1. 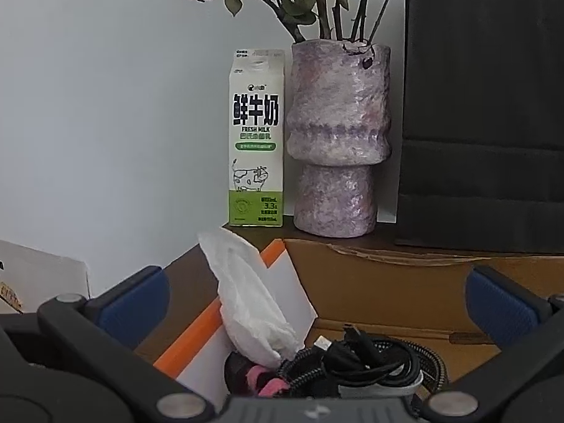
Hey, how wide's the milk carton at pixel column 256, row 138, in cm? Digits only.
7.1
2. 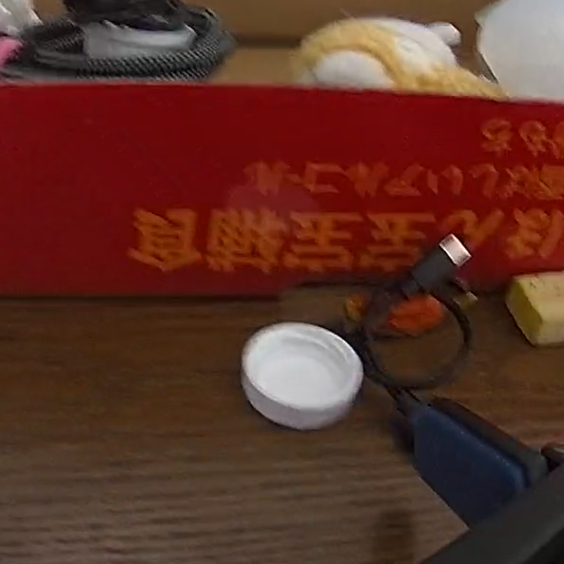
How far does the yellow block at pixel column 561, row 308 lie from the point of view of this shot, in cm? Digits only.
19.5
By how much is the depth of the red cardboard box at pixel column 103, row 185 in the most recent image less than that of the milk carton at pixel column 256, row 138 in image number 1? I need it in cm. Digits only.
41.2
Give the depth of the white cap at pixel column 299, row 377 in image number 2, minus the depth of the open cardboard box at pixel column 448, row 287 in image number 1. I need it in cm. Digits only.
-14.7
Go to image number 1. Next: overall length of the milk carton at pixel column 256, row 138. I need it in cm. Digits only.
23.6
